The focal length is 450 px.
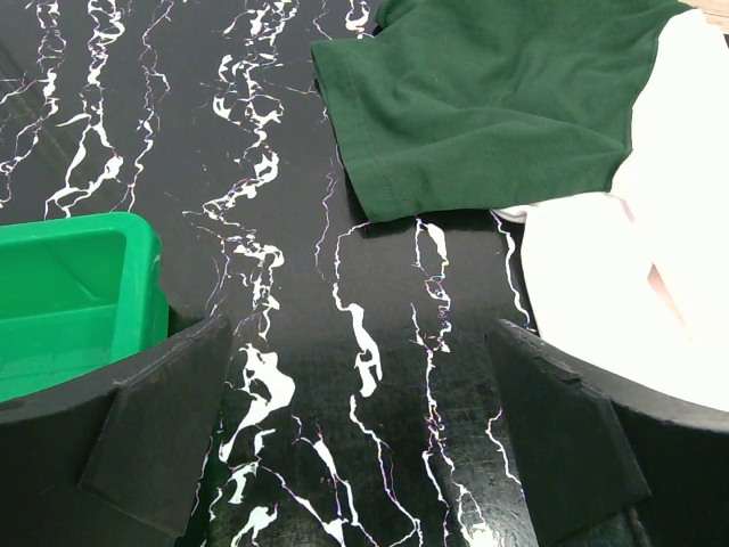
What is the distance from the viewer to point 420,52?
328 millimetres

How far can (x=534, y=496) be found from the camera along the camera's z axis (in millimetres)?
116

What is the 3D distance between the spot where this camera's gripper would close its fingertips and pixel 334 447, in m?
0.09

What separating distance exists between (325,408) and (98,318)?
134 millimetres

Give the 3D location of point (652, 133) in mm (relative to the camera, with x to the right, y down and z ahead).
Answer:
(185, -93, 284)

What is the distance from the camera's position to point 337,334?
240 millimetres

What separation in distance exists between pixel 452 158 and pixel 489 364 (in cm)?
12.4

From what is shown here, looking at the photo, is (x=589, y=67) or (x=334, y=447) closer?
(x=334, y=447)

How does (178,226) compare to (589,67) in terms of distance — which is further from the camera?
(589,67)

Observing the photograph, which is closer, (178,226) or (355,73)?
(178,226)

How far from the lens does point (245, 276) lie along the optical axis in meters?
0.26

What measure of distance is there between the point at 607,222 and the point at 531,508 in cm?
19.1

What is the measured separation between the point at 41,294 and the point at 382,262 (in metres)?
0.18

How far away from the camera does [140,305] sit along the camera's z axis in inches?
7.08

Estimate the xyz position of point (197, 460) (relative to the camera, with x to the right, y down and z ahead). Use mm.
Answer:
(-47, 52, 124)

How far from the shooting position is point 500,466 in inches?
8.11

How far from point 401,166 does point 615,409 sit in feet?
0.69

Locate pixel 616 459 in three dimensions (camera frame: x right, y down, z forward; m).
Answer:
(0.045, 0.032, 0.078)

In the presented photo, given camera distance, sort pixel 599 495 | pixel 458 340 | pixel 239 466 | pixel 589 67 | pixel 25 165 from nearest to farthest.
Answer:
pixel 599 495 → pixel 239 466 → pixel 458 340 → pixel 25 165 → pixel 589 67

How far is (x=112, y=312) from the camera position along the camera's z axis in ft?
0.79

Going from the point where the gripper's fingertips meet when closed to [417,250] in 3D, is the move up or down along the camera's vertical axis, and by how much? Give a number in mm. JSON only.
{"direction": "up", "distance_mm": 36}

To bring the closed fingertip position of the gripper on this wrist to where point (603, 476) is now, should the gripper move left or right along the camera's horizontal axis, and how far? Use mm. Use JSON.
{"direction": "right", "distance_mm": 46}

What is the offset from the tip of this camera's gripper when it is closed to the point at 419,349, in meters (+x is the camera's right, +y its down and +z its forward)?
(0.030, 0.019, 0.086)

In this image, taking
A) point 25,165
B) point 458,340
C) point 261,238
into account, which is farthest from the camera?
point 25,165

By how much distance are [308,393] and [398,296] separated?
0.07 m

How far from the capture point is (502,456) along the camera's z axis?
0.21 m

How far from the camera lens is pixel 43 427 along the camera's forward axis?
0.215ft
